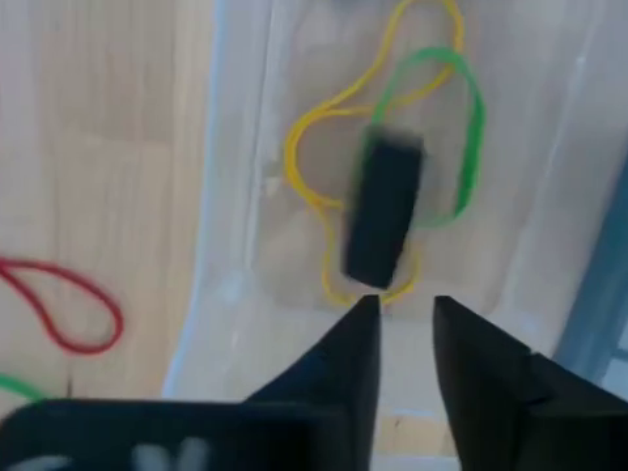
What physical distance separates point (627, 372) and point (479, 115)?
13.5cm

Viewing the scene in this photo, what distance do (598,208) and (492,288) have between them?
57 millimetres

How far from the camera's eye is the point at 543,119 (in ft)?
0.52

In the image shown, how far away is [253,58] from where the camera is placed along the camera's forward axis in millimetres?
153

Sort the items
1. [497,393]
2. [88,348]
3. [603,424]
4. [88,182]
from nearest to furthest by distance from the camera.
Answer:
[603,424] < [497,393] < [88,182] < [88,348]

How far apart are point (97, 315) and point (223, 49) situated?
12.0 cm

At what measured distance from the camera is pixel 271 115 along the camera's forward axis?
159mm

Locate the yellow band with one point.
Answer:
(291, 158)

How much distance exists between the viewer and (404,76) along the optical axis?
0.507 feet

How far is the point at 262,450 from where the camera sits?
0.04 m

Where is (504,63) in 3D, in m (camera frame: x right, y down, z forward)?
(0.072, -0.065, 0.153)

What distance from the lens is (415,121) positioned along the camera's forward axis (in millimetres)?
160

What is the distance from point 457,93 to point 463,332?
11.0cm

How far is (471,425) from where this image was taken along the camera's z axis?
0.07 metres

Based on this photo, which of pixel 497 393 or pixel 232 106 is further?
pixel 232 106

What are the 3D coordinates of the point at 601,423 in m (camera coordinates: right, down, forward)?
(0.028, 0.018, 0.038)

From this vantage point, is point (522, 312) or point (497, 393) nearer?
point (497, 393)

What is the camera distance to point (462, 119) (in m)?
0.16

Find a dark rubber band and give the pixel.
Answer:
[382,213]
